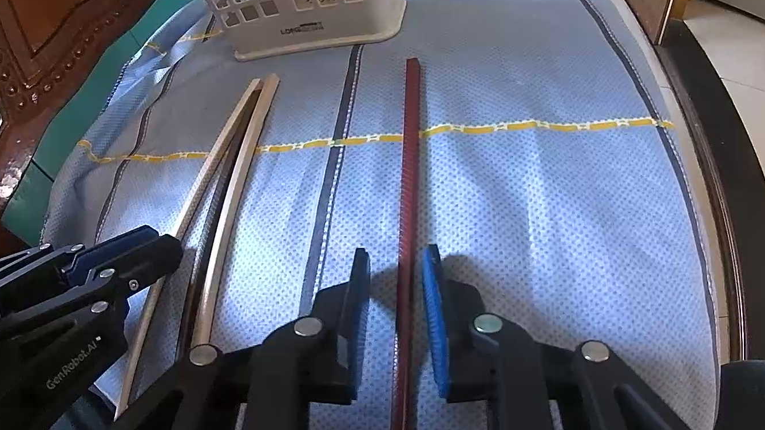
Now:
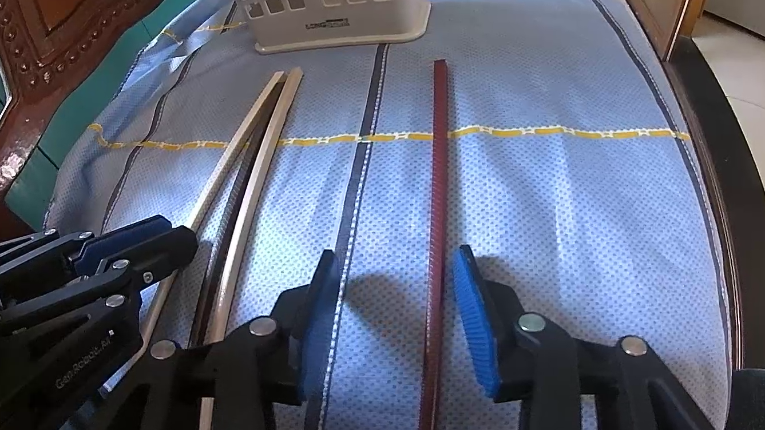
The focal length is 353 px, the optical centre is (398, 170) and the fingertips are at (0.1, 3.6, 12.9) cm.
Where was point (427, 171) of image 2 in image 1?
[397, 172]
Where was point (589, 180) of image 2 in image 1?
[563, 175]
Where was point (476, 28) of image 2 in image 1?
[452, 23]
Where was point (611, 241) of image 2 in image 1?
[586, 237]
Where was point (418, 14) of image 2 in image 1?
[391, 13]
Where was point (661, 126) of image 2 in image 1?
[642, 115]
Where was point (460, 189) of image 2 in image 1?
[430, 190]
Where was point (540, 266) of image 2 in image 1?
[511, 266]
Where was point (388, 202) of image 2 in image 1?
[359, 205]
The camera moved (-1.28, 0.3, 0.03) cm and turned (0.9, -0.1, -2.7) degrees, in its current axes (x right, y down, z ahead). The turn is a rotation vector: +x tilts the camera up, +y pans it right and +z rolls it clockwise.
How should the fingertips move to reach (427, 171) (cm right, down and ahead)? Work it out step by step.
Same point in image 1: (397, 172)
Lens distortion: small
Corrected for the turn = (397, 172) rotated by (-0.9, 0.1, 2.7) degrees = (397, 178)
Shift in x = 397 - 427 = -30 px
Pixels from centre = 397 - 398 = -1 px
Depth = (focal length * move right - pixels from centre * move ahead) / shift = (353 * (-1.28) - (-1) * 0.03) / (-30) = (-451.84 - (-0.03)) / (-30) = -451.81 / (-30) = 15.1 cm
Right of the camera = (x - centre x) * depth / focal length = (427 - 398) * 15.1 / 353 = 1.2 cm
Down from the camera = (y - centre y) * depth / focal length = (171 - 170) * 15.1 / 353 = 0.0 cm
From the fingertips = (right, down, depth) - fingertips = (1.2, 0.0, 15.1) - (0.1, 3.6, 12.9) = (1.1, -3.6, 2.2) cm
If I closed now, would that point be between the fingertips? no
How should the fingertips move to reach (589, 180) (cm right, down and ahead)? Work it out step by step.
Same point in image 1: (563, 175)
Lens distortion: too large to triangulate
Estimated depth ≈ 13.5 cm
Right of the camera ≈ 8.1 cm
Down from the camera ≈ 0.4 cm
From the fingertips = (right, down, depth) - fingertips = (8.1, 0.4, 13.5) - (0.1, 3.6, 12.9) = (8.0, -3.2, 0.6) cm
If I closed now, would that point be between the fingertips? no
